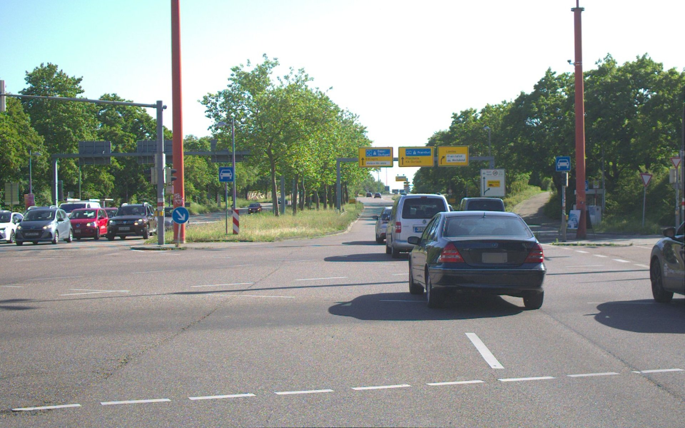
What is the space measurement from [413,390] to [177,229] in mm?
39800

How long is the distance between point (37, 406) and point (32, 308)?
27.8 feet

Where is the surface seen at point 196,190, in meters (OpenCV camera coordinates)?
(-5.56, -0.74, 47.37)

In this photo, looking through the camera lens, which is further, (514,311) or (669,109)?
(669,109)

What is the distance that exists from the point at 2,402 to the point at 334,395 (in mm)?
2650

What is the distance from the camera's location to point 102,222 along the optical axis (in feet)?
185

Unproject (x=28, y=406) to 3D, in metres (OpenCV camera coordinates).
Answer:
(-2.45, 1.54, 9.63)

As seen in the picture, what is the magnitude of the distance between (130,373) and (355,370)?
209 centimetres

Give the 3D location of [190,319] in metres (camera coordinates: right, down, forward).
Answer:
(-1.99, 1.45, 16.23)

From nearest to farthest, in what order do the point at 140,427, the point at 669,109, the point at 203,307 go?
the point at 140,427 < the point at 203,307 < the point at 669,109

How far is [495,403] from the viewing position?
964 cm

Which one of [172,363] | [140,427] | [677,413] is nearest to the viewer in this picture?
[140,427]

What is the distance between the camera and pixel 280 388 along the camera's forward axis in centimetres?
1037

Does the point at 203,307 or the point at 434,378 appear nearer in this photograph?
the point at 434,378

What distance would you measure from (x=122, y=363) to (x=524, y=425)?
472 centimetres

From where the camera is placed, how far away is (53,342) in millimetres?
13504

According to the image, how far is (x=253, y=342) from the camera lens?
1356 centimetres

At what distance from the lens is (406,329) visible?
1505cm

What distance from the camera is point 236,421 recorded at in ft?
28.9

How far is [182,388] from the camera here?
33.9 feet

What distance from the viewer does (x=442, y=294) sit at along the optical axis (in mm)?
16723

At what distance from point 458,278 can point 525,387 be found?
6.33 metres

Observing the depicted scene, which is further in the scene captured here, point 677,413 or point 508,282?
point 508,282
